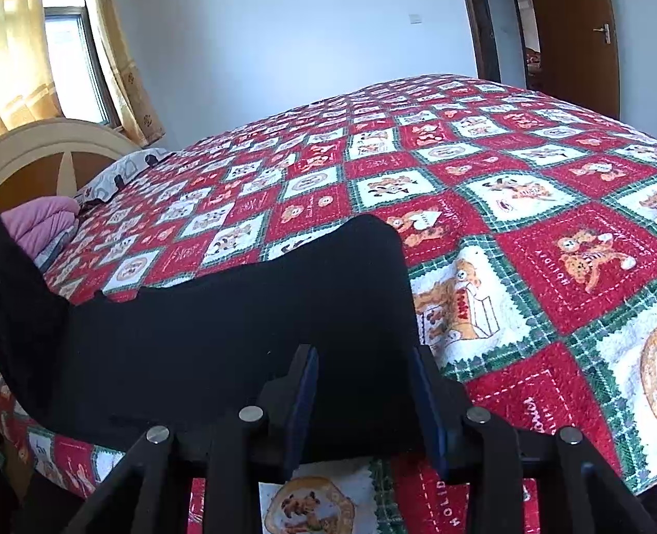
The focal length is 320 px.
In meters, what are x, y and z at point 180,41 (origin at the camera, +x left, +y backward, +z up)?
(1.193, -1.797, 1.720)

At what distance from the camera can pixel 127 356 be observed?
0.223 m

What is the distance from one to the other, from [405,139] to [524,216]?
349mm

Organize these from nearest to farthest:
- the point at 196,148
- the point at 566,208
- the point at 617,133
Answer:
the point at 566,208 → the point at 617,133 → the point at 196,148

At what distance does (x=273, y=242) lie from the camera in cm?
30.8

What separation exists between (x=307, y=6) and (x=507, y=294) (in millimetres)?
2482

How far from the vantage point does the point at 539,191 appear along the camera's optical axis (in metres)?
0.213

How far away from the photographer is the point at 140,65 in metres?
1.853

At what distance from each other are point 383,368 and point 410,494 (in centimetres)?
6.3

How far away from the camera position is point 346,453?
0.426 ft

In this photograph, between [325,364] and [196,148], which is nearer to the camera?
[325,364]

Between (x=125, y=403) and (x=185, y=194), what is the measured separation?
52.2cm

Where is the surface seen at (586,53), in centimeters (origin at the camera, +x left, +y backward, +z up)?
(-186.4, -135.4, 163.6)

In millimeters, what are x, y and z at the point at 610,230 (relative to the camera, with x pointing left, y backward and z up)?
(-174, -139, 24)

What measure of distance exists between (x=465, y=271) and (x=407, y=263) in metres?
0.047

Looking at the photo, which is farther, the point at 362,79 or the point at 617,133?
the point at 362,79

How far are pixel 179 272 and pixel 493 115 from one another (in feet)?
1.978

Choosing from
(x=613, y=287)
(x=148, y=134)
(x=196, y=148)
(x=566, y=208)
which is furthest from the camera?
(x=148, y=134)

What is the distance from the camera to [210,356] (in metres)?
0.193

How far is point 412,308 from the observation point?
0.163 meters

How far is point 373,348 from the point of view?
156 mm

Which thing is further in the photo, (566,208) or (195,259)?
(195,259)

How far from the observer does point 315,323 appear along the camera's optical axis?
0.588 ft
